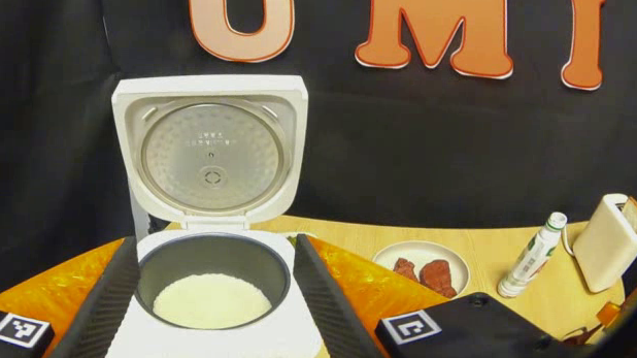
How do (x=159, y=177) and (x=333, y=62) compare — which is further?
(x=333, y=62)

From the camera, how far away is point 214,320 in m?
0.430

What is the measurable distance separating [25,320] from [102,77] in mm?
954

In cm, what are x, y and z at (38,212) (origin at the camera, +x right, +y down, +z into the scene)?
(-69.9, 14.5, 63.1)

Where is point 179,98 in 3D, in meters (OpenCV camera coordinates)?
(-0.155, -0.102, 0.336)

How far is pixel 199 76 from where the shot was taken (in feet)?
1.166

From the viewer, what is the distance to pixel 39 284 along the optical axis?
0.274ft

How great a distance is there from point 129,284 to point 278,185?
320mm

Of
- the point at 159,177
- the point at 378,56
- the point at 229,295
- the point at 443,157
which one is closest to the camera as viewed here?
the point at 159,177

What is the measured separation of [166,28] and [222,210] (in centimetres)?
60.4

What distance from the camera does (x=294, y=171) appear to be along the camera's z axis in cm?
42.2

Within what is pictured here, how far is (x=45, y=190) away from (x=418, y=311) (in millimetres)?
906

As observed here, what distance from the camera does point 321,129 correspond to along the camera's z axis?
2.337ft

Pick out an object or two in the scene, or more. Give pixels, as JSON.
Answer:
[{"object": "rice cooker", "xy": [212, 342]}]

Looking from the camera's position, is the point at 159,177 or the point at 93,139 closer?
the point at 159,177

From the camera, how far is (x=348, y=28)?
1.979 ft

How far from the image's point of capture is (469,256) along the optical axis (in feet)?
2.256

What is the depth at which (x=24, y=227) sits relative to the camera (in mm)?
591
